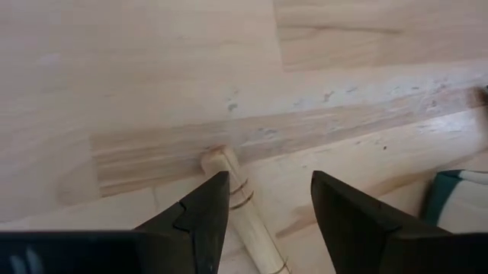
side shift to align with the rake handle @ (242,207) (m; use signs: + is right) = -0.012
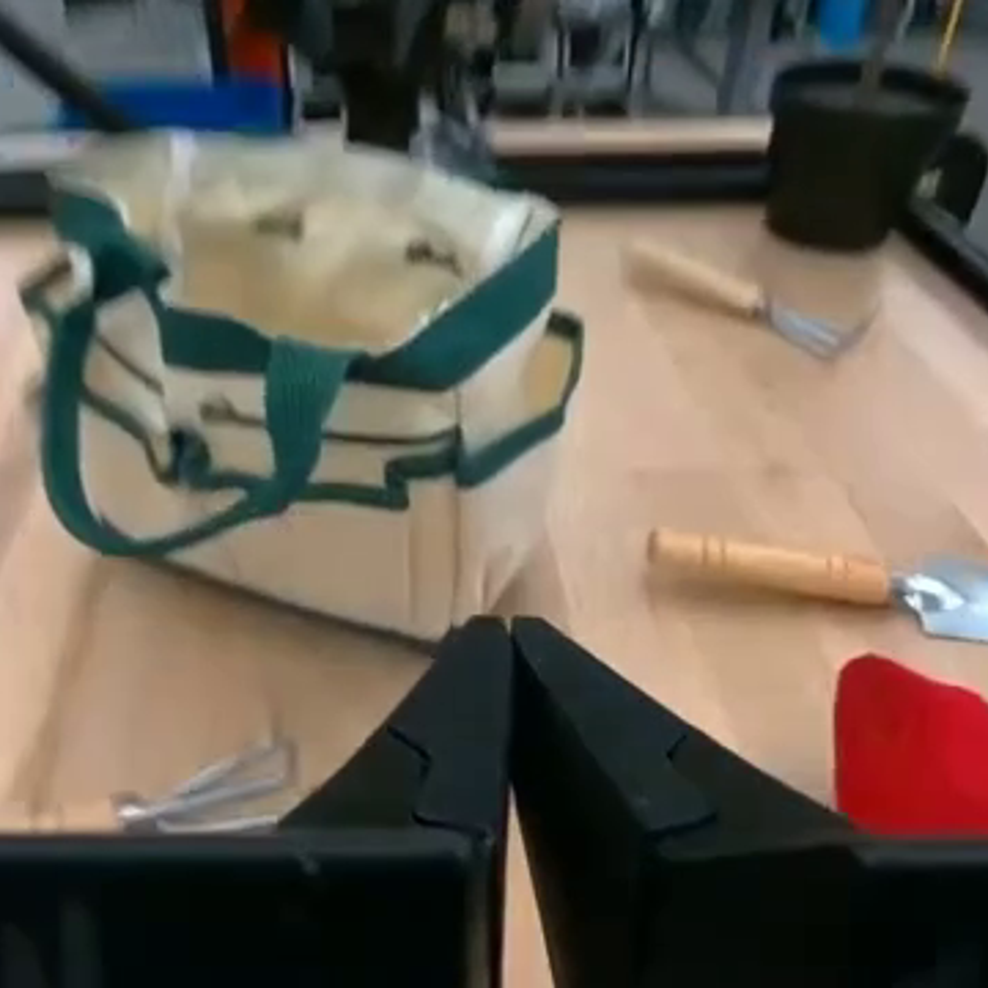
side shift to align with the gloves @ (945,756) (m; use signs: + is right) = 0.137
